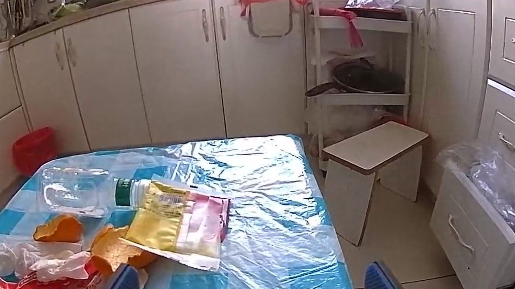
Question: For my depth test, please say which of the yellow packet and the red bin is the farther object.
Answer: The red bin.

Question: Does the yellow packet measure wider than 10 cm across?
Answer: Nope.

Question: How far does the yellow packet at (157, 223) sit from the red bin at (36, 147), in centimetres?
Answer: 133.7 cm.

